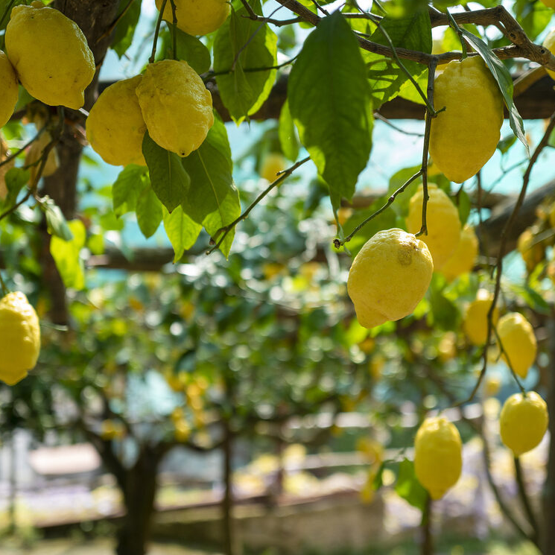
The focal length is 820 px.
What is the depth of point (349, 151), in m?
0.609
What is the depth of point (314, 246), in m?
2.846
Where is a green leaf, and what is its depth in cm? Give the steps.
Position in the image: (333, 103)
Endpoints: (326, 17), (344, 196)
Span in pixels = sqrt((344 - 326)**2 + (196 - 17)**2) = 180 px
Actual span ~ 13.5 cm
Distance from the camera = focal length * actual span / span in pixels = 820 * 13.5 / 180 = 61.5 cm
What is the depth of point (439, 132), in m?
0.721
